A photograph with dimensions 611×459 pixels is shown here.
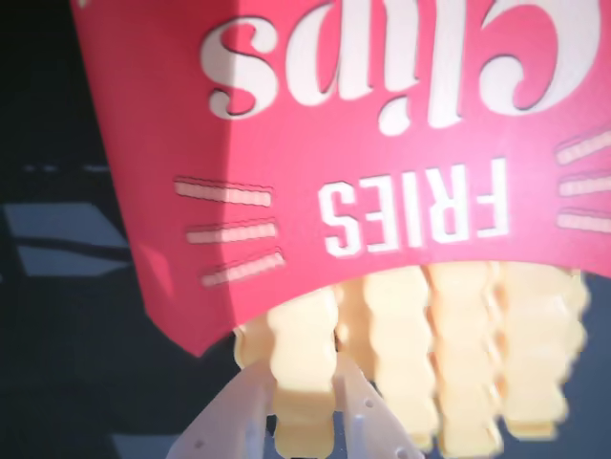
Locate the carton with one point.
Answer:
[382,143]

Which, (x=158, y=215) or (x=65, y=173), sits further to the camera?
(x=65, y=173)

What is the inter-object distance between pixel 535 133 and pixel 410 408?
60mm

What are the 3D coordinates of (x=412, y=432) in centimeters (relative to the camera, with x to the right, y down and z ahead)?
(3.0, 4.1, 7.5)

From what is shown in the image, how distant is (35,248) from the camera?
0.09 metres

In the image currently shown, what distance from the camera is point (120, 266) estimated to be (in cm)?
9.2

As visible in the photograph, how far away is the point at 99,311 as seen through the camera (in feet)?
0.31

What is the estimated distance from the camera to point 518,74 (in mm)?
37

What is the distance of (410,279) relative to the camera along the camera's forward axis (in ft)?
0.21

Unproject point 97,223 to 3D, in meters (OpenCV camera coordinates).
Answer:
(-0.048, -0.007, 0.089)

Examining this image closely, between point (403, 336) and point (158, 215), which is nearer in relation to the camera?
point (158, 215)

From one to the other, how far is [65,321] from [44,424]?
0.04 m

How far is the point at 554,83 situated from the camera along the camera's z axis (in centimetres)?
3.7

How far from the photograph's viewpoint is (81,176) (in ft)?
0.28

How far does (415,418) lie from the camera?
74 mm

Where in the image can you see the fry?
(304, 382)

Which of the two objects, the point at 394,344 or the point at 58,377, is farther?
the point at 58,377

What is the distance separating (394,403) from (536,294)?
0.04 metres
